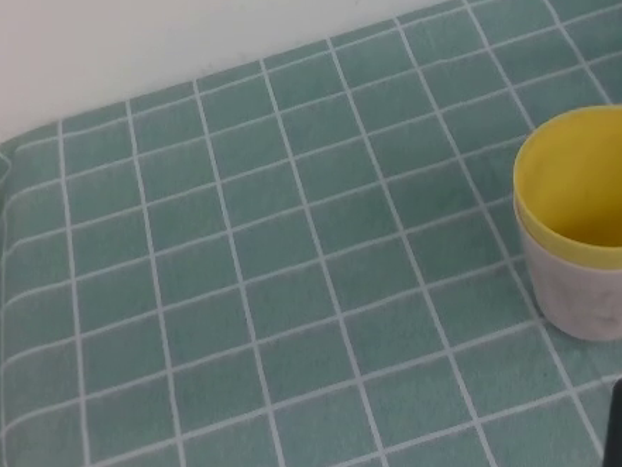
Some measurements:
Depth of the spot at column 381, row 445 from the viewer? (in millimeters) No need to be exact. 422
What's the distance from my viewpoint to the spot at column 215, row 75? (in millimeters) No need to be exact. 616
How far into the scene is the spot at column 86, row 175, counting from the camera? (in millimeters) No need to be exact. 580
